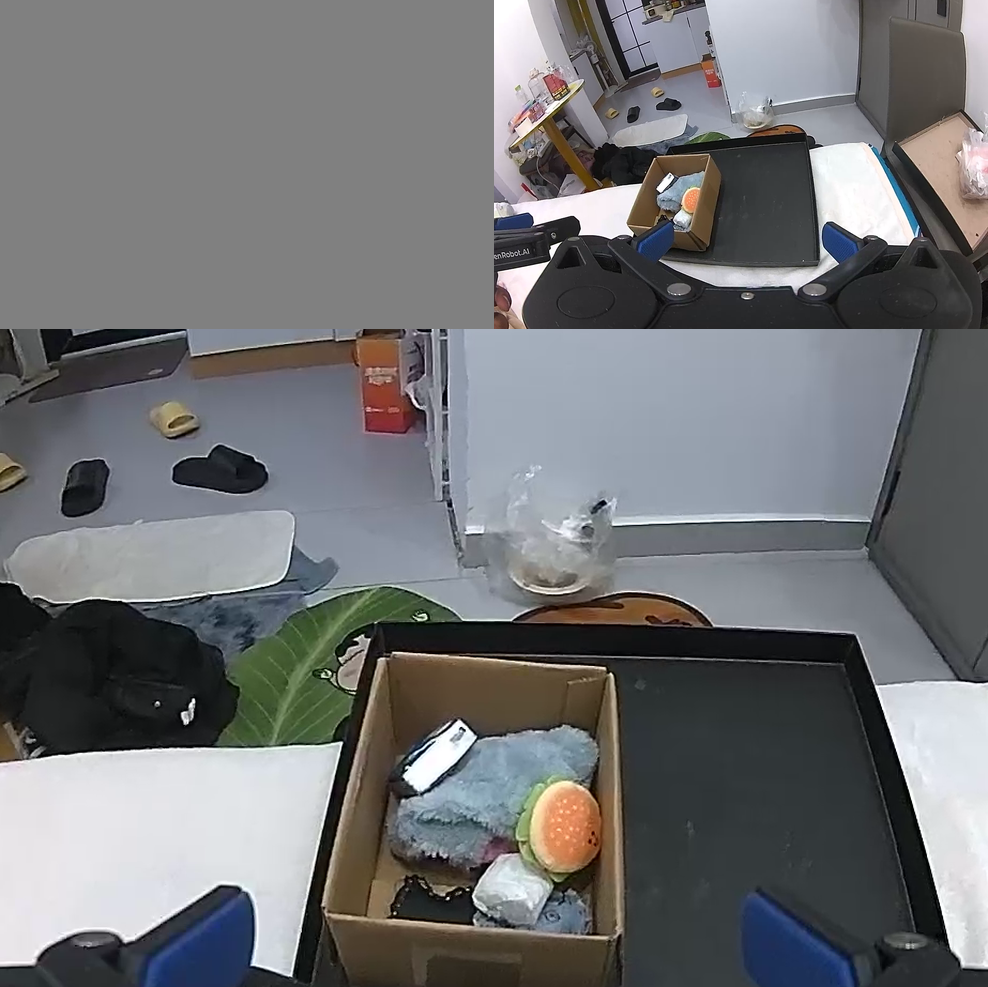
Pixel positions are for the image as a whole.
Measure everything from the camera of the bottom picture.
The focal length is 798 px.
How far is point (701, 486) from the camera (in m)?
1.53
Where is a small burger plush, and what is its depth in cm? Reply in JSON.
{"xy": [563, 827], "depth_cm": 46.0}
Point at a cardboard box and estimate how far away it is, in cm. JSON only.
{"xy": [480, 971], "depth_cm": 41.3}
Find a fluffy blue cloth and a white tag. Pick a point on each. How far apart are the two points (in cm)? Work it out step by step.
Fluffy blue cloth: pixel (502, 784), depth: about 48.3 cm
White tag: pixel (435, 760), depth: about 48.9 cm
Offset in the image plane: about 4.4 cm
Depth offset = 48.9 - 48.3 = 0.6 cm
Distance = sqrt(offset in the image plane^2 + depth offset^2) = sqrt(4.4^2 + 0.6^2) = 4.4 cm
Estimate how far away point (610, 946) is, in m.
0.39
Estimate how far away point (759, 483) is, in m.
1.54
